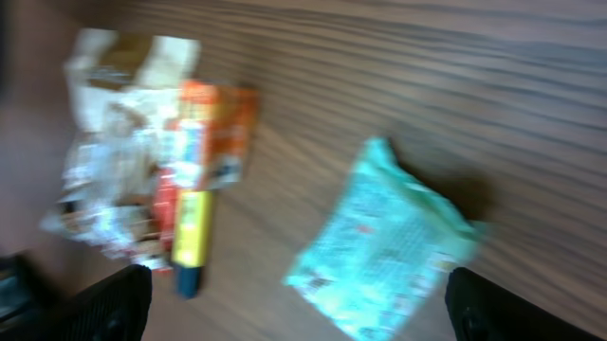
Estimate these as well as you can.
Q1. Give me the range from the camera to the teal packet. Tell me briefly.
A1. 17.2 centimeters.

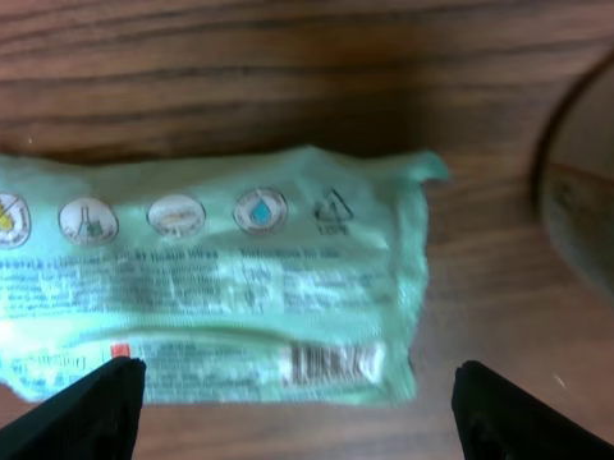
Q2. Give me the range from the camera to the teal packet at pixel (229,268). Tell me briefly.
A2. 10.2 centimeters.

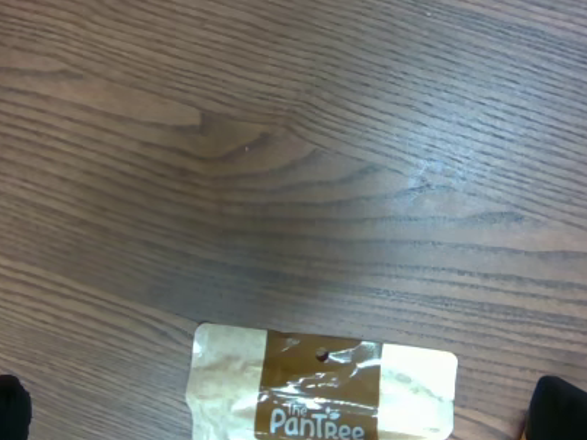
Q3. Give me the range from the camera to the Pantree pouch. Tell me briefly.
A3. 27.1 centimeters.

